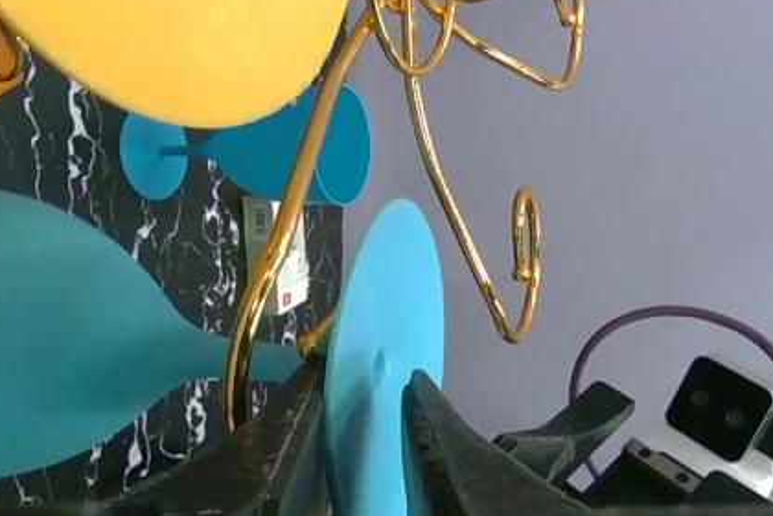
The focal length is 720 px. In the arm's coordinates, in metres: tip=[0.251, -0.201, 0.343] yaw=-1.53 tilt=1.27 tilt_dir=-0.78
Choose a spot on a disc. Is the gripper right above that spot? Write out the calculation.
Disc: at (391, 319)
Spot straight below the gripper: (362, 369)
Error right in the image ~ 0.008 m
Error up in the image ~ 0.010 m
Image right, in the arm's axes = (cos(yaw), sin(yaw)) = (cos(-1.53), sin(-1.53)) = (0.041, -0.999)
Image up, in the arm's axes = (-sin(yaw), cos(yaw)) = (0.999, 0.041)
Move = error right * image right + error up * image up = 0.008 * (0.041, -0.999) + 0.010 * (0.999, 0.041) = (0.010, -0.008) m
Goal = tip + move = (0.251, -0.201) + (0.010, -0.008) = (0.261, -0.209) m
Length of the move = sqrt(0.010**2 + (-0.008)**2) = 0.013 m
Lined up (within 0.02 m)? 0.013 < 0.02, so yes
